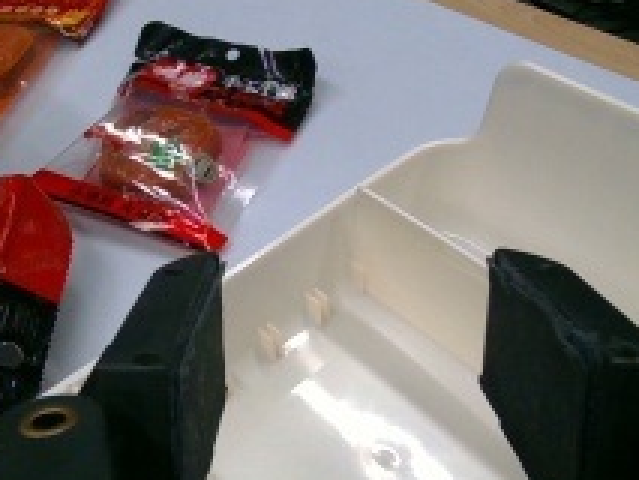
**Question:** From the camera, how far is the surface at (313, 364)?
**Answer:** 10.1 in

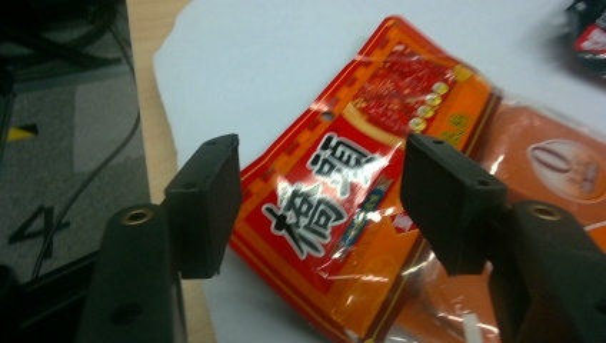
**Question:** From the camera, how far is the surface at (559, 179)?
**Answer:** 5.8 in

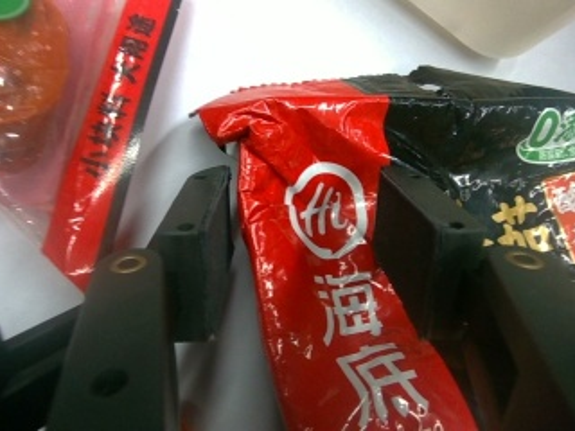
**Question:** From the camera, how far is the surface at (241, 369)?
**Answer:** 4.2 in

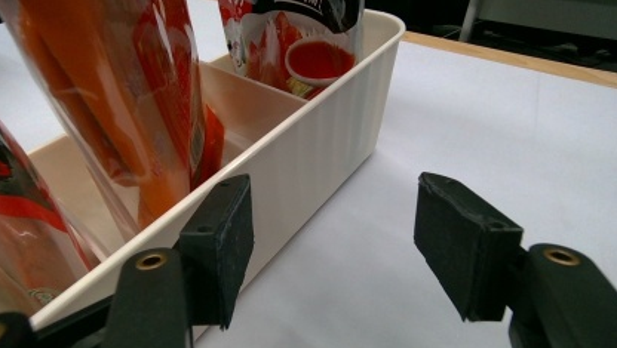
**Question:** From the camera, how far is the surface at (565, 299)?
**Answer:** 2.1 in

